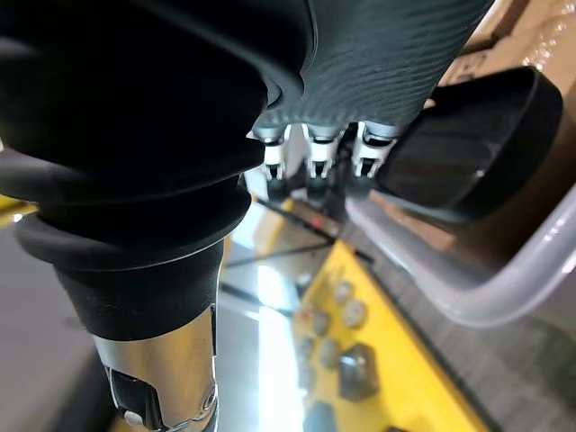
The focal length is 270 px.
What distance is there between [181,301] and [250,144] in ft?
0.147

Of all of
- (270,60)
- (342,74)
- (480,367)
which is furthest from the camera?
(480,367)

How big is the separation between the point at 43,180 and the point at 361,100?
8.6cm

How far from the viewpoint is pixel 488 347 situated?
64.5 cm

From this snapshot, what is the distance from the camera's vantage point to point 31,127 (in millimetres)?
45

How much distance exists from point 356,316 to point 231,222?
2.736 feet

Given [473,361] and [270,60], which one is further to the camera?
[473,361]

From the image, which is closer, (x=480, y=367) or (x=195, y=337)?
(x=195, y=337)

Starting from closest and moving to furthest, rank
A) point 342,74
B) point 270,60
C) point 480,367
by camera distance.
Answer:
point 270,60, point 342,74, point 480,367

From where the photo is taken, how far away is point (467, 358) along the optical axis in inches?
26.67

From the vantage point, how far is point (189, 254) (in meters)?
0.063

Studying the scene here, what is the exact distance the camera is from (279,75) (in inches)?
2.42

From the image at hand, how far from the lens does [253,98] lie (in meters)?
0.062

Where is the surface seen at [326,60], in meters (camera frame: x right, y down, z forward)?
(0.012, -0.043, 0.071)

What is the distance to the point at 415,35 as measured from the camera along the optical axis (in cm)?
6.4

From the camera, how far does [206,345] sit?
0.089 meters

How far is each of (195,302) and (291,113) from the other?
71mm

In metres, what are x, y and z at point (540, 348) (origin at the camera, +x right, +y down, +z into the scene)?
(0.534, 0.251, 0.552)

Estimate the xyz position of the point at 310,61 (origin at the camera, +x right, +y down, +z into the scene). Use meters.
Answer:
(0.007, -0.042, 0.069)

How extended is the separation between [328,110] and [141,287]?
0.264ft

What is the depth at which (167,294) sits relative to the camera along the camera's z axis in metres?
0.069

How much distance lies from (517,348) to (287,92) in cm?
78.8
